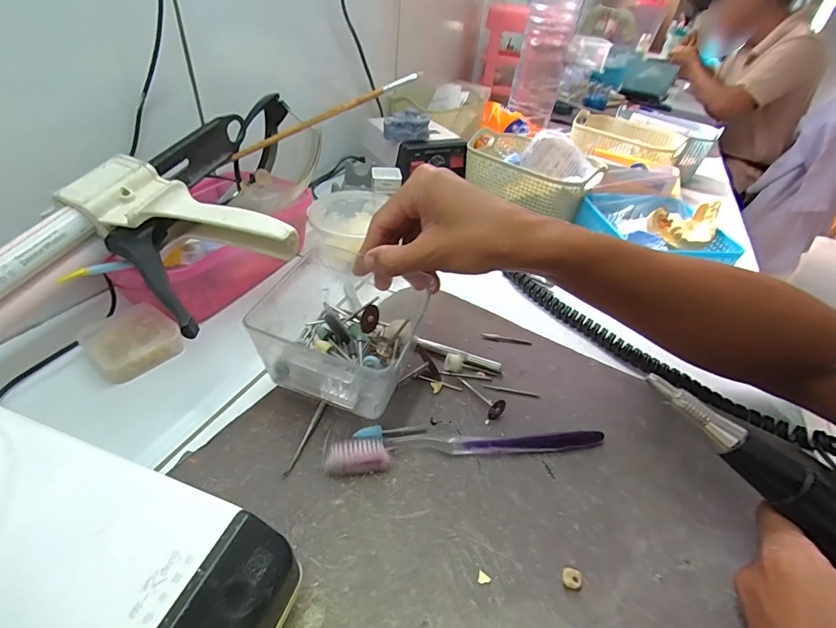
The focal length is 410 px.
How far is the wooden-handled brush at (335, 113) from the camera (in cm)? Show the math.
Edge pixels: (229, 159), (421, 74)
Real size across the line of sight ≈ 20.6 cm
Size in the image = sqrt((421 - 229)^2 + (159 - 74)^2) = 210 px
Depth = focal length * real size / size in the image = 410 * 20.6 / 210 = 40.2 cm
